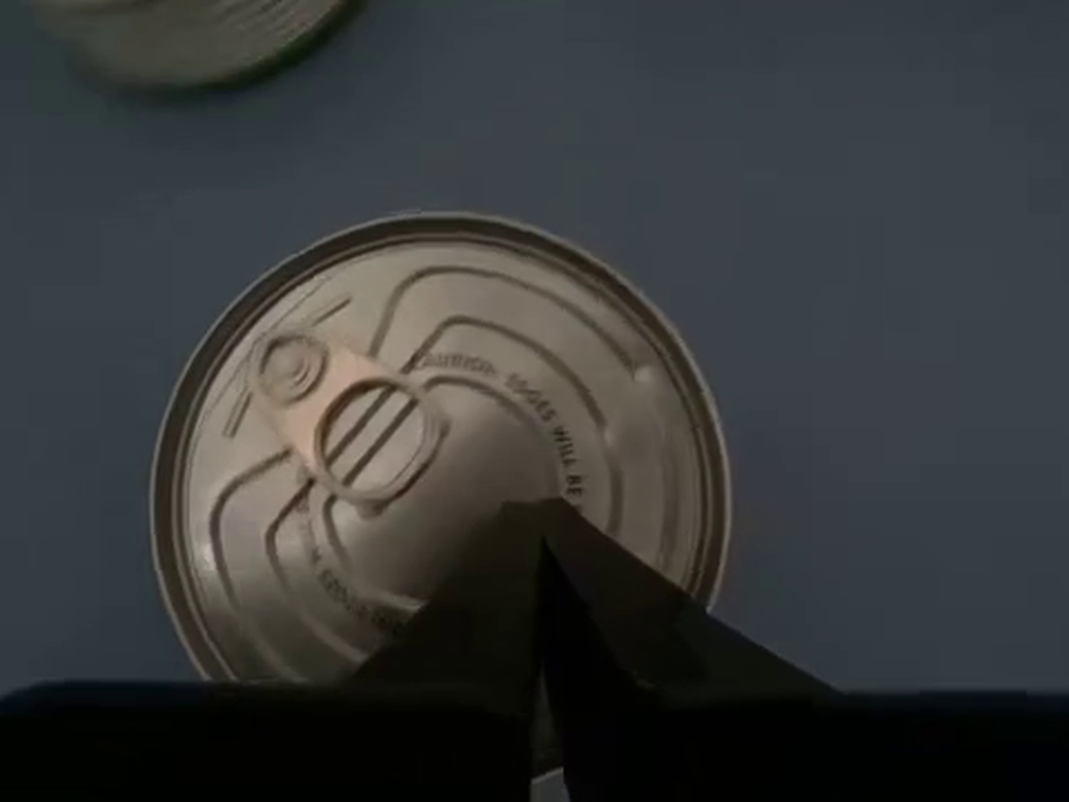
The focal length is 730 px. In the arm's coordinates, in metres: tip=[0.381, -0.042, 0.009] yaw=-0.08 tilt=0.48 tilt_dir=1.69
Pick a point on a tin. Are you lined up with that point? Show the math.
Tin: at (439, 446)
Where the gripper would land: (534, 523)
Offset right in the image ≈ -0.015 m
Offset up in the image ≈ 0.012 m
Image right, in the arm's axes = (cos(yaw), sin(yaw)) = (cos(-0.08), sin(-0.08)) = (0.997, -0.080)
Image up, in the arm's axes = (-sin(yaw), cos(yaw)) = (0.080, 0.997)
Move = offset right × image right + offset up × image up = -0.015 × (0.997, -0.080) + 0.012 × (0.080, 0.997) = (-0.014, 0.013) m
Goal = tip + move = (0.381, -0.042) + (-0.014, 0.013) = (0.367, -0.029) m
Distance to move = √((-0.014)² + 0.013²) = 0.019 m
Lined up (within 0.02 m)? 0.019 < 0.02, so yes
